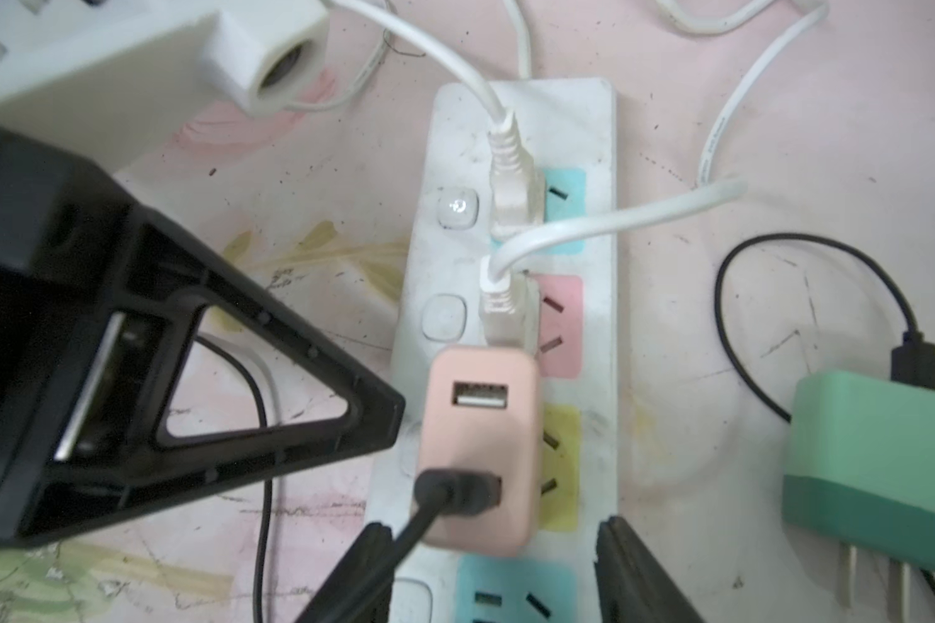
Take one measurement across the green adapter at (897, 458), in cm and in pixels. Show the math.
Real span ≈ 4.5 cm
Opposite edges: (877, 551), (913, 386)
Span in pixels = √((913 - 877)² + (551 - 386)²) = 169 px
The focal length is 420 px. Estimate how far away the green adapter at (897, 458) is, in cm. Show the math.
Distance from the camera = focal length · real span / span in pixels = 420 · 4.5 / 169 = 11.2 cm
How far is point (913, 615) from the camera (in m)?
0.13
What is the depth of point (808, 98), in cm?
19.0
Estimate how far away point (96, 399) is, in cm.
8.6
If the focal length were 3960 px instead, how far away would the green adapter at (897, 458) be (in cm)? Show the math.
Distance from the camera = focal length · real span / span in pixels = 3960 · 4.5 / 169 = 105.4 cm
